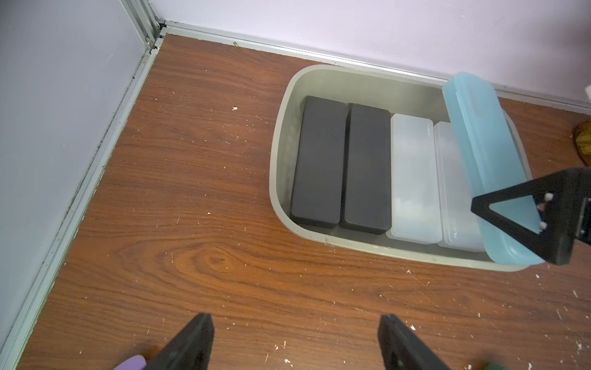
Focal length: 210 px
depth from camera for the translucent light-blue plastic pencil case located at [479, 153]
22.7 centimetres
From this vantage point, how far off is the shallow grey-green plastic storage box located at [278, 160]?
27.1 centimetres
In this picture, how far from the camera is the surface at [332, 140]?
31.8 centimetres
Compute the depth of the surface at [105, 325] in camera coordinates.
24.8 centimetres
depth of the surface at [371, 123]
33.5 centimetres
How far off is the surface at [505, 172] from whoever took this picture?
22.1 centimetres
